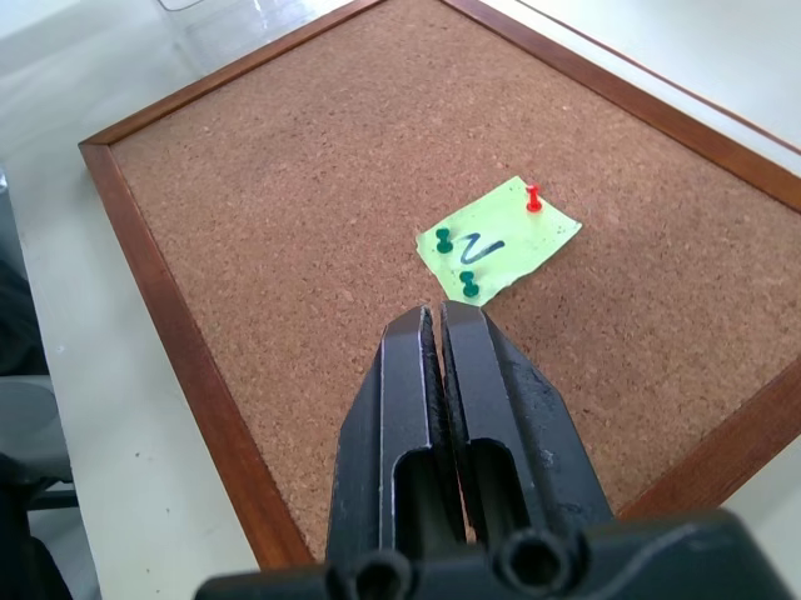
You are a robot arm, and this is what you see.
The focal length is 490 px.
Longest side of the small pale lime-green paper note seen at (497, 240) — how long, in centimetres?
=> ~7.0 centimetres
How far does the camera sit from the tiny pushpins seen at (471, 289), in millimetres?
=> ~233 millimetres
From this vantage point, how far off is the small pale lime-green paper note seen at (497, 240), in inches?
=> ~9.6 inches
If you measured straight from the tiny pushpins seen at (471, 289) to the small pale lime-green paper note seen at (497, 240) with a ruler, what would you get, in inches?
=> ~1.2 inches
